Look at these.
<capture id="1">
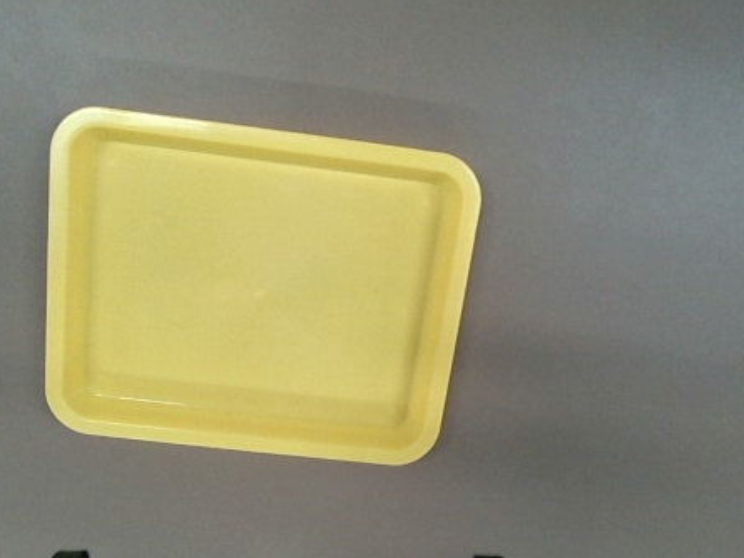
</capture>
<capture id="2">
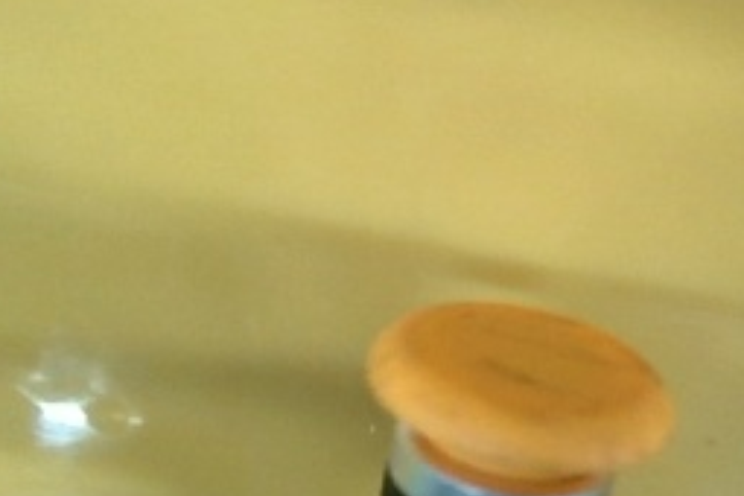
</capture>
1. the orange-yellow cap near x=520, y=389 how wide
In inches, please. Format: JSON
{"value_in": 1.6}
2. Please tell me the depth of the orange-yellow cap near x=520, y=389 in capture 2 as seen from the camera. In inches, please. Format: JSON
{"value_in": 5.7}
